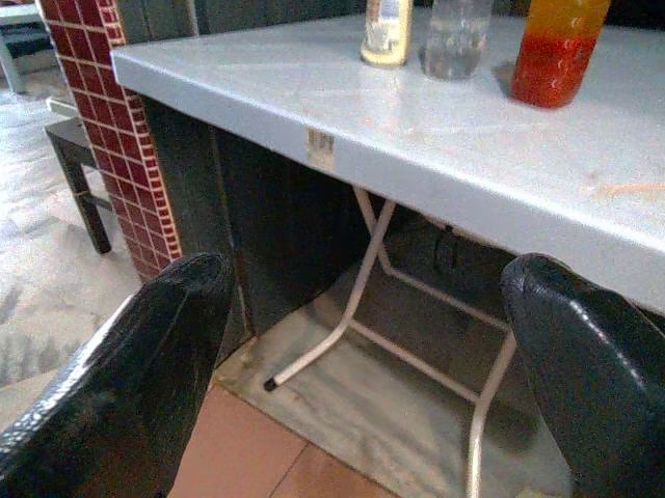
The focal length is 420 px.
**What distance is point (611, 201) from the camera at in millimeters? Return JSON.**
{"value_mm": 256}

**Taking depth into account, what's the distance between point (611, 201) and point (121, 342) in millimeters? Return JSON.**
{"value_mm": 283}

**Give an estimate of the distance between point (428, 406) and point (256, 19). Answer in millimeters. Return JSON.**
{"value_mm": 824}

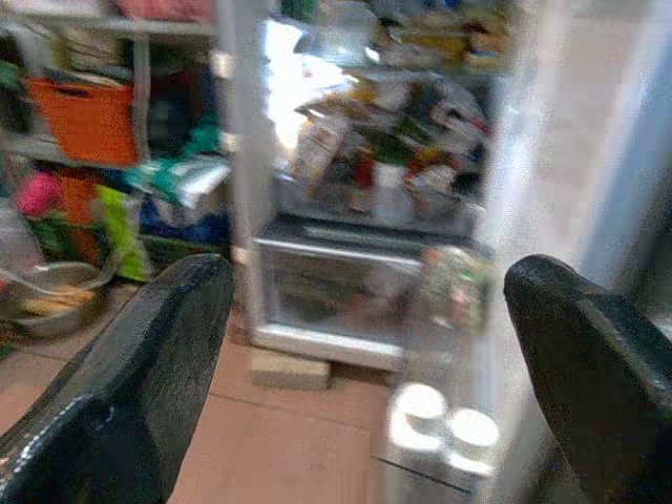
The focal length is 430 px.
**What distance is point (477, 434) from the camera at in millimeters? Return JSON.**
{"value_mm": 375}

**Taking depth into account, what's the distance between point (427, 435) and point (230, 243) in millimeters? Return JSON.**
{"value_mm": 874}

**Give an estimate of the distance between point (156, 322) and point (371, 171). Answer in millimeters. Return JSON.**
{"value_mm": 890}

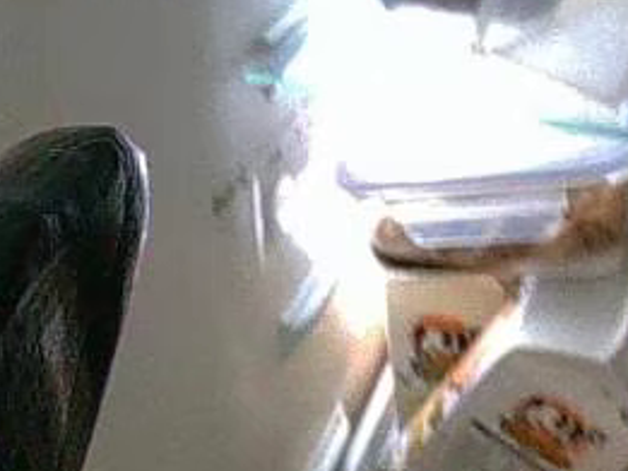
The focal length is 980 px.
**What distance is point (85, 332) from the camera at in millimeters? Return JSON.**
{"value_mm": 87}

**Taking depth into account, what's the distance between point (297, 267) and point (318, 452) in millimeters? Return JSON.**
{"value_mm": 112}

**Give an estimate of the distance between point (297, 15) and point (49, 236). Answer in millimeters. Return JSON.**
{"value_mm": 305}

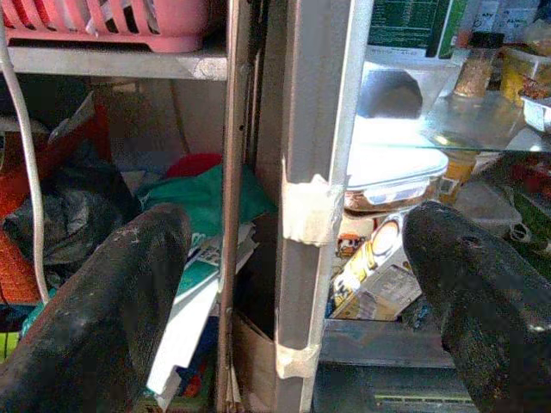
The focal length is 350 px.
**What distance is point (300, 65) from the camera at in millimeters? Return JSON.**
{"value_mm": 163}

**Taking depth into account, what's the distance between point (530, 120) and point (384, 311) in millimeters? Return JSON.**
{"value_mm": 266}

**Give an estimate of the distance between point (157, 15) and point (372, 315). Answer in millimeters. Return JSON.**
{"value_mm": 405}

